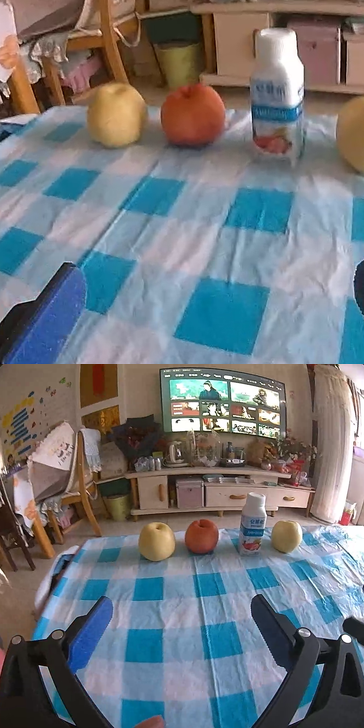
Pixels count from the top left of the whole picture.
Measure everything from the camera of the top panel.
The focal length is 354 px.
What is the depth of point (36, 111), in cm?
147.4
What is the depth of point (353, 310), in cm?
21.7
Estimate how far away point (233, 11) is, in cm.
133.0
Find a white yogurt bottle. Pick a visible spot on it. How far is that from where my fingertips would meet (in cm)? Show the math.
Where the fingertips would meet: pixel (221, 264), depth ≈ 12.9 cm
White yogurt bottle: pixel (278, 100), depth ≈ 32.7 cm
Ahead = object depth - fingertip depth = 32.7 - 12.9 = 19.8 cm
Right of the fingertips ≈ 5.5 cm
Down from the fingertips ≈ -10.0 cm
Straight-line distance = √(ahead² + right² + down²) = √(19.8² + 5.5² + (-10.0)²) = 22.9 cm
